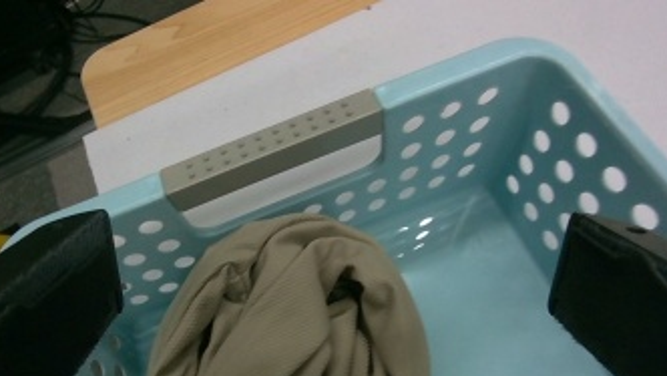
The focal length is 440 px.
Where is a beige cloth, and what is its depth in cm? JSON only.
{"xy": [290, 374], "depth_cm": 12.6}
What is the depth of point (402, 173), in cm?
19.0
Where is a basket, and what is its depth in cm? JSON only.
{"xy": [511, 145], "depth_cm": 19.0}
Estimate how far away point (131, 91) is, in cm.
31.3
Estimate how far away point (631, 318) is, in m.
0.07
